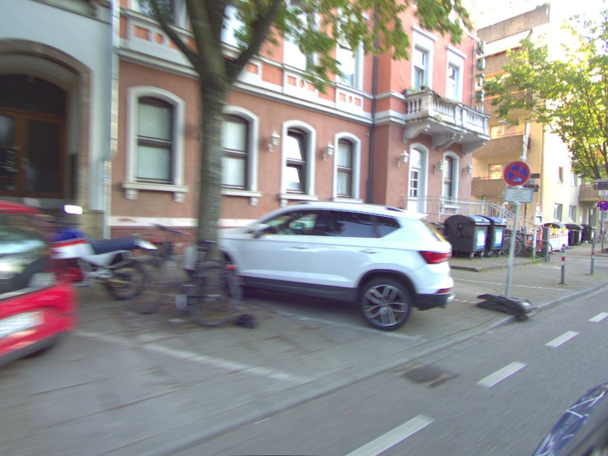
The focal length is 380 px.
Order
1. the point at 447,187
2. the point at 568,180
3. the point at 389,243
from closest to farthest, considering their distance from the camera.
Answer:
the point at 389,243 → the point at 447,187 → the point at 568,180

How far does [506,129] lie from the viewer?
92.8ft

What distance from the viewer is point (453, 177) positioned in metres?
17.2

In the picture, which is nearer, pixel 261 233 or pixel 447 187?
pixel 261 233

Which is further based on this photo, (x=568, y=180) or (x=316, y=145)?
(x=568, y=180)

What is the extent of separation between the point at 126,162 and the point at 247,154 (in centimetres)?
345

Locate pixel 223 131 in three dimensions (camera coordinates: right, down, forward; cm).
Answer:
(-103, -118, 474)

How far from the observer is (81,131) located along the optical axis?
7748 mm

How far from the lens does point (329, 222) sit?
543 centimetres

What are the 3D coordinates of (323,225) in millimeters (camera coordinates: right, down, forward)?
(271, -30, 5403)

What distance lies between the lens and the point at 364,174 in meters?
14.1

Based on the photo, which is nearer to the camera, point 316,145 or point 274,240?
point 274,240

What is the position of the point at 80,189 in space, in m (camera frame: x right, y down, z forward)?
(-4.82, -0.81, 7.78)

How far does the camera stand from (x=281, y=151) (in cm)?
1139

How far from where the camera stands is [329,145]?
12402 millimetres

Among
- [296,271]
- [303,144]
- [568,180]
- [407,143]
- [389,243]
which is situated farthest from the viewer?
[568,180]

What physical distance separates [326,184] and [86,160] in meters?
7.35

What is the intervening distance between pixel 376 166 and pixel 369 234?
940 cm

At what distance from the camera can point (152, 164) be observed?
9060 mm

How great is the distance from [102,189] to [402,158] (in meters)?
10.2

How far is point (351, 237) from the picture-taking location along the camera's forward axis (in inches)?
209

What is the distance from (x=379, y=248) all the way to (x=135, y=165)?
6.39 m

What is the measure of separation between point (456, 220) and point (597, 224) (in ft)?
80.0
